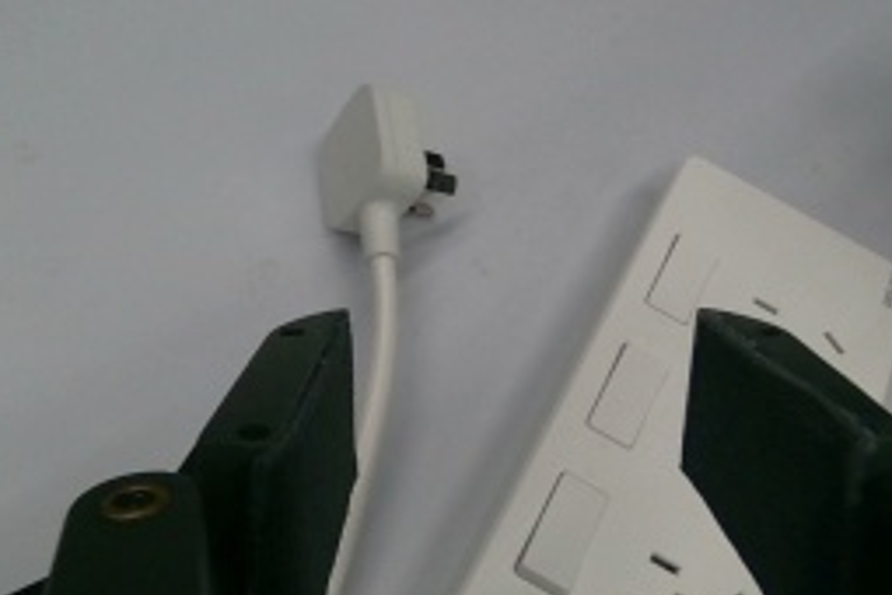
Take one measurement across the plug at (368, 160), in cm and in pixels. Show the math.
Actual size ≈ 4.0 cm
Edges: (333, 128), (428, 216)
Size in pixels = √((428 − 333)² + (216 − 128)²) = 129 px
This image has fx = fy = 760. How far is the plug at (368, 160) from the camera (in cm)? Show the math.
Depth = focal length × actual size / size in pixels = 760 × 4.0 / 129 = 23.6 cm
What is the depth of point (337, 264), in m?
0.234
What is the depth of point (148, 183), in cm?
23.2
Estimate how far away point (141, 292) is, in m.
0.218
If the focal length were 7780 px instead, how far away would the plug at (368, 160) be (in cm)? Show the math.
Depth = focal length × actual size / size in pixels = 7780 × 4.0 / 129 = 241.2 cm
